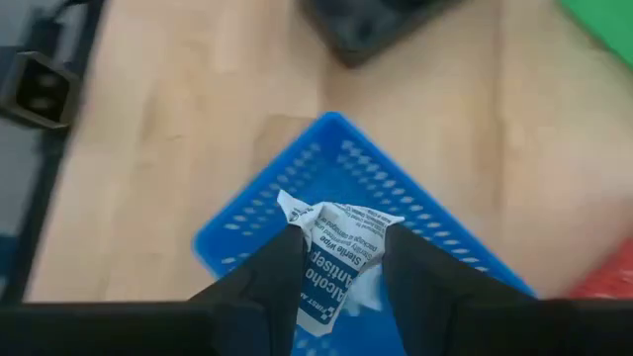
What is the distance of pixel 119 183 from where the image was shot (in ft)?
0.816

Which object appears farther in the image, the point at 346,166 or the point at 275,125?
the point at 275,125

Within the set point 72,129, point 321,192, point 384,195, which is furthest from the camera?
point 72,129

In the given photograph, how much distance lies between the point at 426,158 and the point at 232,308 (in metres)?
0.222

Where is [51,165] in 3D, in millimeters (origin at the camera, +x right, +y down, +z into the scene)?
(-208, -12, 251)

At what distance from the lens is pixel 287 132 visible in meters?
0.247

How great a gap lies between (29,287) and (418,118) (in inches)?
12.47

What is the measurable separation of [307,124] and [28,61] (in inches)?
7.77

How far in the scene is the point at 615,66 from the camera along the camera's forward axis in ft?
0.802

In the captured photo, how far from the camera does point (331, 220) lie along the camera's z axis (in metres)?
0.104

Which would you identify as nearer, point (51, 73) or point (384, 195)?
point (384, 195)

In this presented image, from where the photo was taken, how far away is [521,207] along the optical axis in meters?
0.227

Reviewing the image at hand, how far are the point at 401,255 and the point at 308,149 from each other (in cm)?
12.2

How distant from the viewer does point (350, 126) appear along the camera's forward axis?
186 mm

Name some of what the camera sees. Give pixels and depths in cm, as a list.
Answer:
- white-and-blue wipe sachet [334,251]: 10.3 cm

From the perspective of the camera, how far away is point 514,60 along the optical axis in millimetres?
249

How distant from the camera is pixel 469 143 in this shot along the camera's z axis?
0.238 meters

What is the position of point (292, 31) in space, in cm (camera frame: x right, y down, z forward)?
(-1.9, -12.3, 26.4)
